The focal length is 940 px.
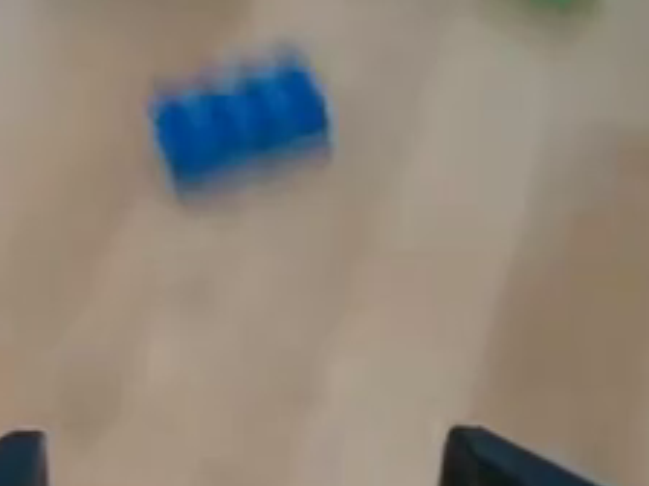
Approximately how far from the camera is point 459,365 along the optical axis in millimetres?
306

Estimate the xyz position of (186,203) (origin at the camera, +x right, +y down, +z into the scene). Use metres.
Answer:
(-0.053, -0.015, 0.358)

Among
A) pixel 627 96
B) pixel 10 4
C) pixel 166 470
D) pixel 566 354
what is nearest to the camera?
pixel 166 470

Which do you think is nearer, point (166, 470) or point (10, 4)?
point (166, 470)

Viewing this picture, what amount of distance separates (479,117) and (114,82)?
0.501 ft

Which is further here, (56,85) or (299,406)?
(56,85)

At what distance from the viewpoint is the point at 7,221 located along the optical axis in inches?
13.92

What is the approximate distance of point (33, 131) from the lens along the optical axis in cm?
38.7

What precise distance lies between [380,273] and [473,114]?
0.09 m

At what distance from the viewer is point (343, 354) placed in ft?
1.02

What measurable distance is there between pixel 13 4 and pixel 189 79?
11.1 cm

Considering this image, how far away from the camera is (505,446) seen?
10.3 centimetres

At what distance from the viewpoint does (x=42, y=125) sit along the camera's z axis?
15.34 inches

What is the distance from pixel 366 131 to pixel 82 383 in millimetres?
151

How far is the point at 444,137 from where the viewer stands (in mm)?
376

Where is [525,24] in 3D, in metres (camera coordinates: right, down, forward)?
(0.080, -0.089, 0.416)

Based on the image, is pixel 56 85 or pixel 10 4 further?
pixel 10 4

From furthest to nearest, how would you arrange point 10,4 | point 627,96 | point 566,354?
point 10,4 → point 627,96 → point 566,354

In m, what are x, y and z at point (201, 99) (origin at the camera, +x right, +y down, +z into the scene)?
(-0.049, -0.055, 0.364)

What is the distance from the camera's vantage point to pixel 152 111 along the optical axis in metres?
0.36

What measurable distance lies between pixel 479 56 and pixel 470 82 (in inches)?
0.66

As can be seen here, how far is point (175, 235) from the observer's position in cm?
34.6

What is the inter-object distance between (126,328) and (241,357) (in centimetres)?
4.3
